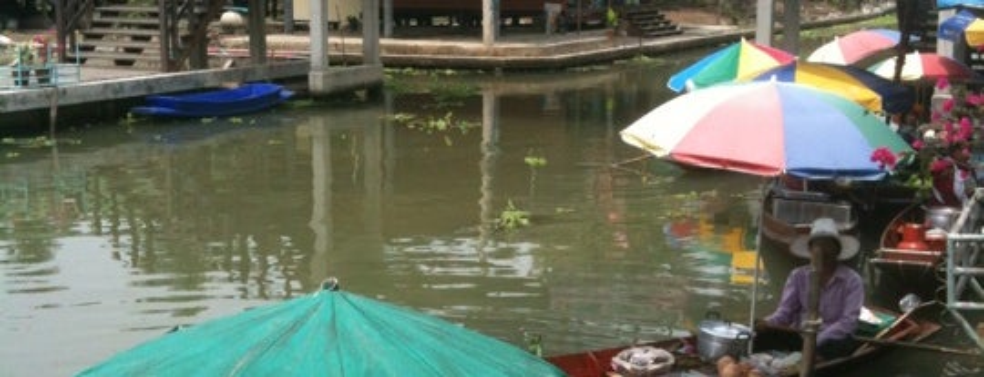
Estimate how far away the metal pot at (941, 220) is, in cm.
1046.9
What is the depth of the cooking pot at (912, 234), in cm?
985.2
